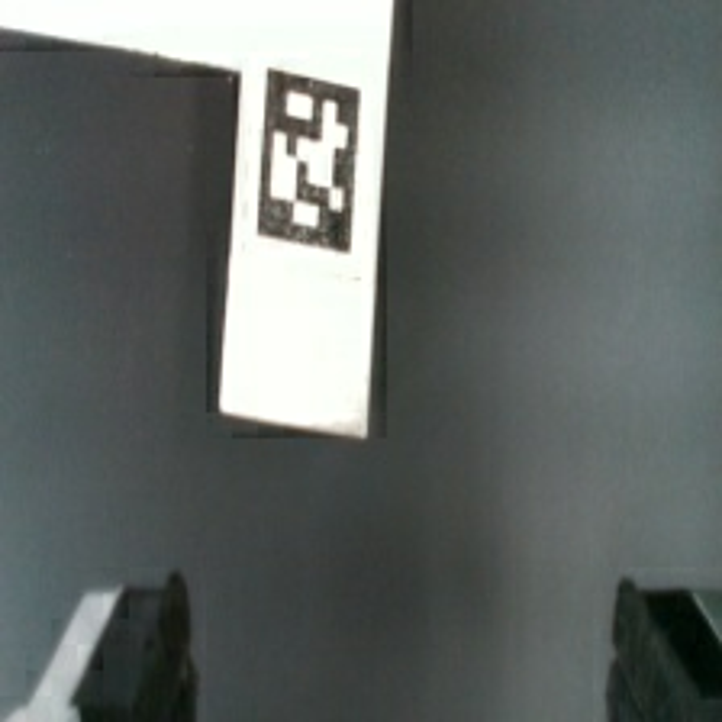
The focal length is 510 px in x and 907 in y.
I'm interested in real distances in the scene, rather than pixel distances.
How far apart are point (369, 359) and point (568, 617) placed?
73mm

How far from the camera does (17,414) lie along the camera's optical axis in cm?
13.0

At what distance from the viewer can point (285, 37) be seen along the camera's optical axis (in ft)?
0.350

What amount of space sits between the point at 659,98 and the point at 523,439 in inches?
2.56

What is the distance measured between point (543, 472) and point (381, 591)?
0.154 feet

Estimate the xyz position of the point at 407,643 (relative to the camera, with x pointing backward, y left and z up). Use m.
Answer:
(-0.134, -0.011, -0.043)

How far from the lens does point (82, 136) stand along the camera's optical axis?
0.132 metres

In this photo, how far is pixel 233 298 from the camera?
0.105 metres

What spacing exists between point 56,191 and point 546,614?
0.467ft

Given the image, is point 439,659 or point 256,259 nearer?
point 256,259

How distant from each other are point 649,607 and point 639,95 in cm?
9.4

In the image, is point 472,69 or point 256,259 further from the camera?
point 472,69

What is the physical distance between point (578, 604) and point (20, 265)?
15.4 centimetres

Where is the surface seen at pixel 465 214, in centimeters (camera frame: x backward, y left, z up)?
(-13.7, -2.7, 2.1)

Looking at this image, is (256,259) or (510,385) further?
(510,385)

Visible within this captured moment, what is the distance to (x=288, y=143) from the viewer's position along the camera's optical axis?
0.350 feet

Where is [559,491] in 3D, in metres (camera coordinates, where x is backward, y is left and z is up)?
(-0.138, -0.052, -0.021)

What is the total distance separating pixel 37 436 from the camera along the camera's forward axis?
130 mm

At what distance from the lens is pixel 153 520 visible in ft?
0.432

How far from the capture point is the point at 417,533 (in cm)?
13.5

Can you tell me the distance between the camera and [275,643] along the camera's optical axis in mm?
133
